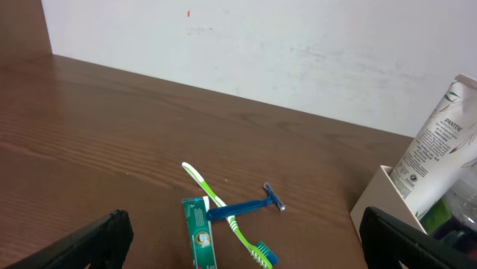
fingers to the green toothbrush at [258, 250] forward along the gripper's pointing direction - 0.11 m
fingers to the white tube at [437, 158] forward along the gripper's pointing direction - 0.13 m
fingers to the blue razor at [219, 213] forward along the gripper's pointing direction - 0.15 m
